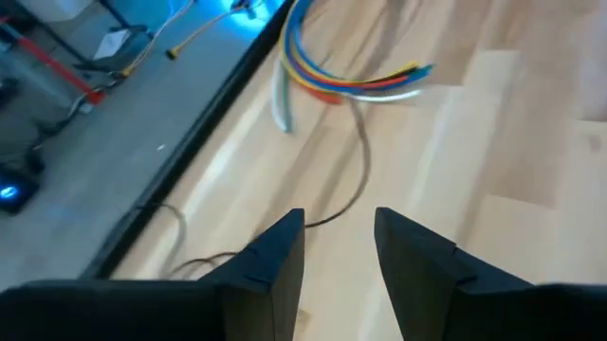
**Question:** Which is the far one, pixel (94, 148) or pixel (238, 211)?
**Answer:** pixel (94, 148)

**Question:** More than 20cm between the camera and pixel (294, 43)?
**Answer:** yep

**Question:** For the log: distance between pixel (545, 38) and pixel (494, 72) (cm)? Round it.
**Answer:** 6cm

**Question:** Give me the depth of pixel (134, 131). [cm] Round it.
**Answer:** 207cm

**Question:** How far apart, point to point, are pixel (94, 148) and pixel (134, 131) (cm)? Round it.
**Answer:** 35cm

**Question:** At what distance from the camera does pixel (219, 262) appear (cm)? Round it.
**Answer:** 29cm

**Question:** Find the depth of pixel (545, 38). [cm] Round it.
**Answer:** 29cm

